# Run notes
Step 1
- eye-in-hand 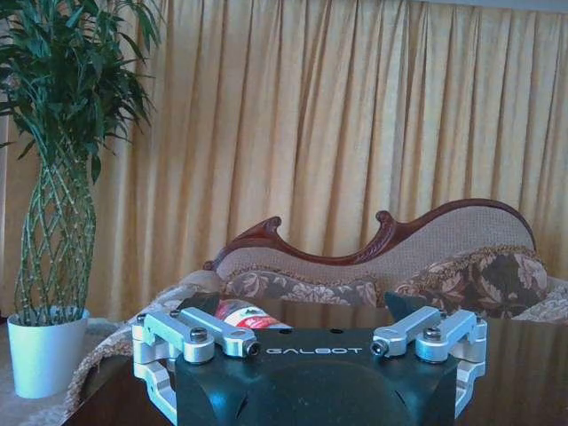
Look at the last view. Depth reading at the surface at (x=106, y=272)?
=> approx. 2.3 metres
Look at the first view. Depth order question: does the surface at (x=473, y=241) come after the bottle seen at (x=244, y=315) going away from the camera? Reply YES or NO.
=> YES
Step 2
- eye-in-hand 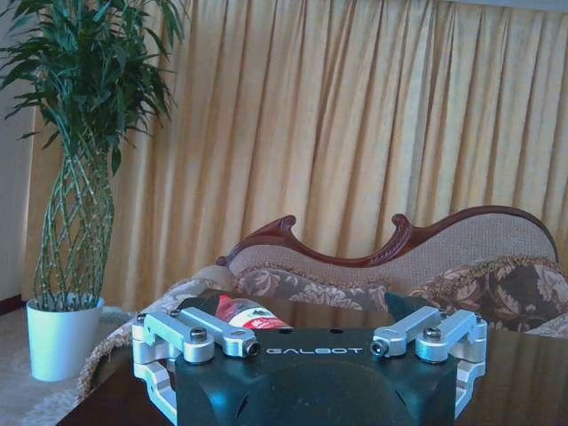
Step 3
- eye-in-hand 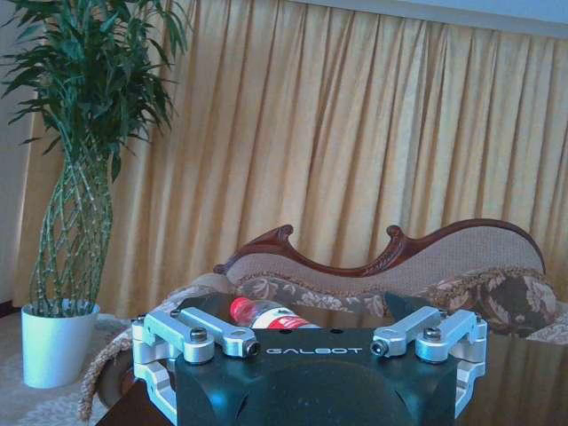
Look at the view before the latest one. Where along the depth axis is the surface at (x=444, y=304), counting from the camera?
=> approx. 1.5 metres
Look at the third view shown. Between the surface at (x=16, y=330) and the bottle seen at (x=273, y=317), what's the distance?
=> approx. 2.4 metres
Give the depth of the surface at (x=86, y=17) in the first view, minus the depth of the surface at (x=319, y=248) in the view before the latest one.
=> -0.6 metres
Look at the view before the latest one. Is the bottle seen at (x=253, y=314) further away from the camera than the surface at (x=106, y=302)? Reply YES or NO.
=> NO
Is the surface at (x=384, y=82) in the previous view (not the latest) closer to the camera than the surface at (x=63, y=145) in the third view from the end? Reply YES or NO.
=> NO
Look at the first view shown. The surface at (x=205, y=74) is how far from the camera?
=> approx. 2.3 metres
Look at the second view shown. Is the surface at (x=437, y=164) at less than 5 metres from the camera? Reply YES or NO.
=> YES
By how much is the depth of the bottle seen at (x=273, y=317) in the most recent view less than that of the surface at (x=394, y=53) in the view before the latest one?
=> 1.9 metres
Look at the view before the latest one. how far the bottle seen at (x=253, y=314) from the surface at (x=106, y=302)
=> approx. 2.4 metres
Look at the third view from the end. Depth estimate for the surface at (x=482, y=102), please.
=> approx. 2.3 metres
